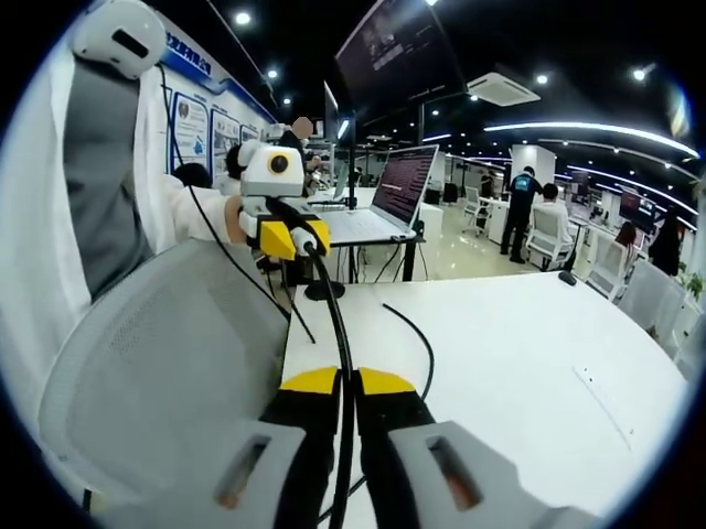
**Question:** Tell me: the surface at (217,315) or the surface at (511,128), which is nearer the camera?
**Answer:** the surface at (217,315)

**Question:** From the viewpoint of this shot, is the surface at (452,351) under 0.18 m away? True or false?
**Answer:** false

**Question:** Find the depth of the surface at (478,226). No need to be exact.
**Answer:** around 4.2 m

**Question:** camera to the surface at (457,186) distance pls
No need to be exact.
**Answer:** around 5.2 m

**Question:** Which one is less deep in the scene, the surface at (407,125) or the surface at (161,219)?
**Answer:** the surface at (161,219)

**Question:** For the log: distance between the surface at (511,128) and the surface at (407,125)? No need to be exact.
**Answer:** around 2.5 m

